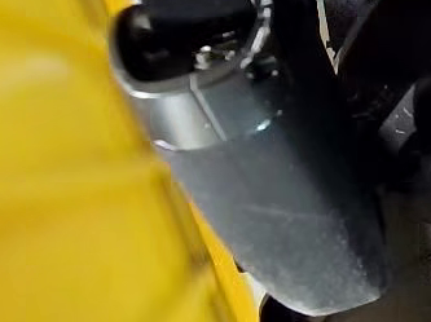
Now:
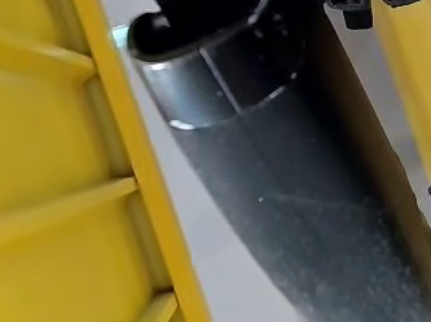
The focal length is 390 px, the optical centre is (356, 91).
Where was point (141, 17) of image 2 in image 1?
on the gripper
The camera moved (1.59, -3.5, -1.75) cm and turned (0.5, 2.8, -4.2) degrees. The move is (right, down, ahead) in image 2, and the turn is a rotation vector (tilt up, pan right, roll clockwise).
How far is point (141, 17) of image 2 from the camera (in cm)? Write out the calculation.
In image 1: it moves with the camera, so can't triangulate
Estimated depth ≈ 6.5 cm
